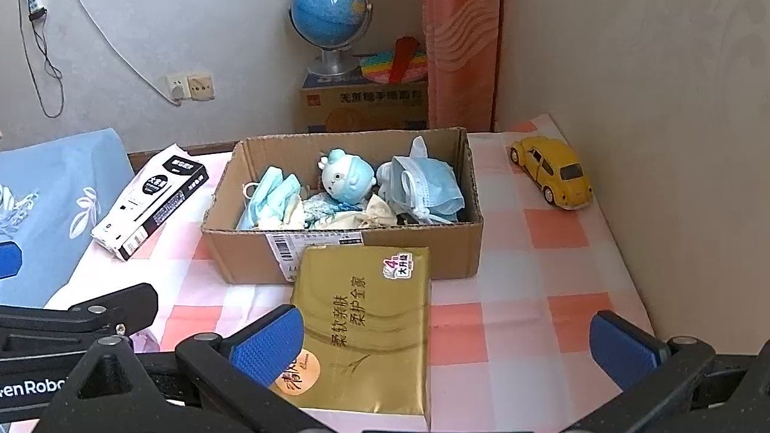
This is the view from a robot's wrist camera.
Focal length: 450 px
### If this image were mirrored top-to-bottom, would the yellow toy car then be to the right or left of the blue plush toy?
Right

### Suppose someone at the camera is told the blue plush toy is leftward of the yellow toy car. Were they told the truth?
Yes

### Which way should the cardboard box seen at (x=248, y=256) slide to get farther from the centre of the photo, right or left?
Left

